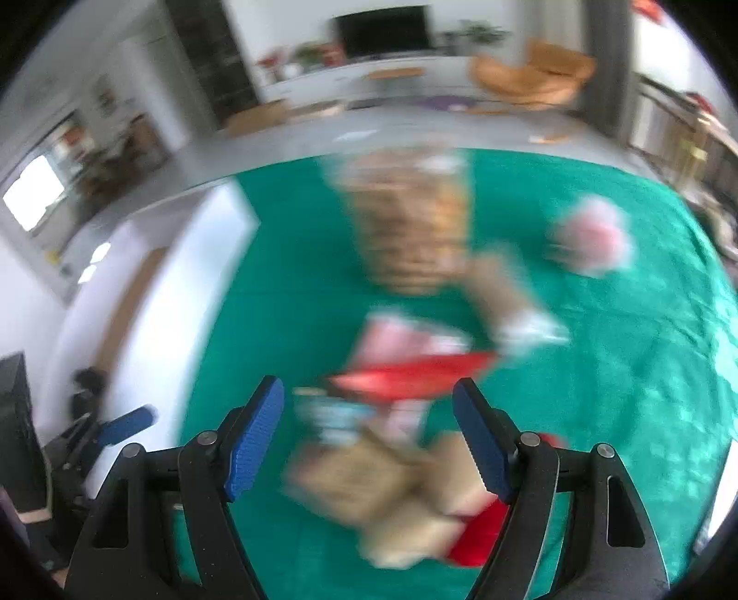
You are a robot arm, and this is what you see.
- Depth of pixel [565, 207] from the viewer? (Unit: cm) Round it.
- Looks like 33 cm.
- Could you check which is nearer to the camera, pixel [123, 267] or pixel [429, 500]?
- Pixel [429, 500] is closer.
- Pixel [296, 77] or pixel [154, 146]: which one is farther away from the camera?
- That would be pixel [154, 146].
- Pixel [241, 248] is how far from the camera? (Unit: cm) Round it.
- Pixel [241, 248] sits about 42 cm away.
